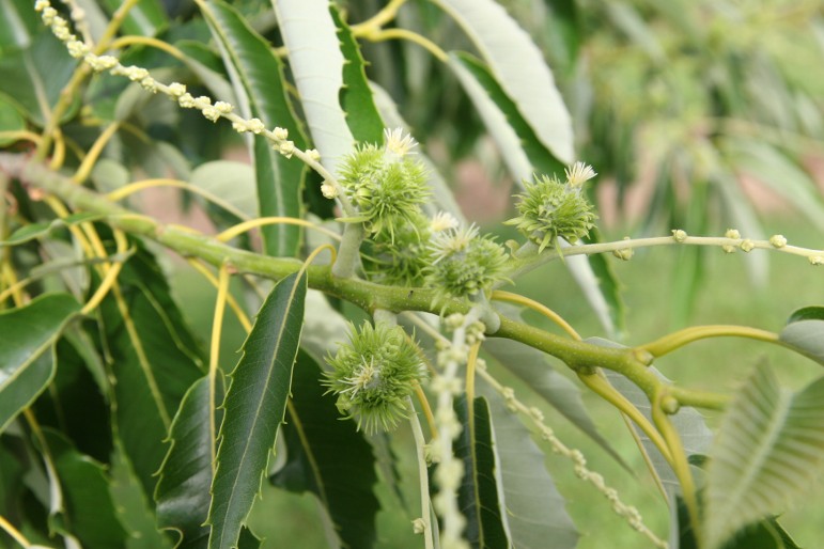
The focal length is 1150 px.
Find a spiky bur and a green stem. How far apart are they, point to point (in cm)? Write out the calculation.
Spiky bur: pixel (375, 375), depth ≈ 24.4 cm
Green stem: pixel (704, 334), depth ≈ 23.6 cm
Difference in the image plane ≈ 6.8 cm
Depth difference = 24.4 - 23.6 = 0.8 cm
Distance = sqrt(difference in the image plane^2 + depth difference^2) = sqrt(6.8^2 + 0.8^2) = 6.8 cm
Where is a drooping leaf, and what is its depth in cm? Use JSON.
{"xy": [146, 363], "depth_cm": 33.7}
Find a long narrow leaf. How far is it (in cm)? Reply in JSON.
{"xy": [329, 458], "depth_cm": 31.0}
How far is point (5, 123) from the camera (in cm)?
35.0
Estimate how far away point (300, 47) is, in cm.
29.9
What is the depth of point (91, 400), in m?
0.361
